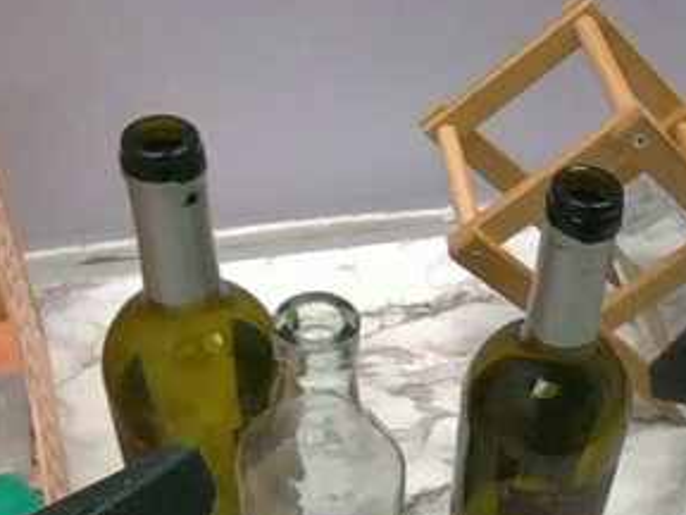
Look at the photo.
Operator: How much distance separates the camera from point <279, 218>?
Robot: 81.5 cm
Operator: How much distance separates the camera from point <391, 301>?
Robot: 74.0 cm
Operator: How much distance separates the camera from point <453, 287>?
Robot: 75.2 cm
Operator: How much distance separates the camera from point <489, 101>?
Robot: 61.1 cm
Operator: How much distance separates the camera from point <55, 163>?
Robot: 75.3 cm
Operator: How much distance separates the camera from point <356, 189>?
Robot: 80.9 cm
